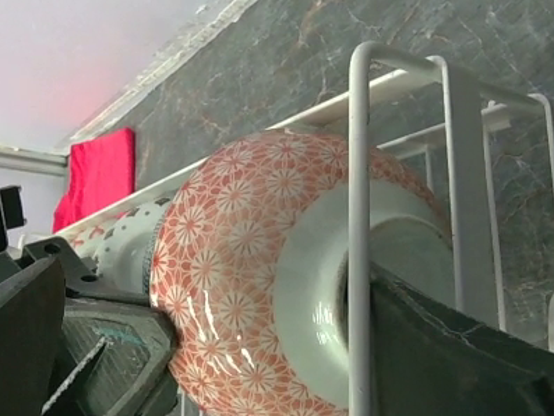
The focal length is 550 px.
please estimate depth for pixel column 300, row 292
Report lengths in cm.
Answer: 15.3 cm, roughly.
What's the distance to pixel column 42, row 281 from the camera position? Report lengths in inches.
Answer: The depth is 4.8 in.
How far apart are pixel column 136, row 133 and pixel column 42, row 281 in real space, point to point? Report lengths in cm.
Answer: roughly 52.3 cm
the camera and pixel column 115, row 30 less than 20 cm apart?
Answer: No
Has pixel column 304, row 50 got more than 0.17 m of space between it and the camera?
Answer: Yes
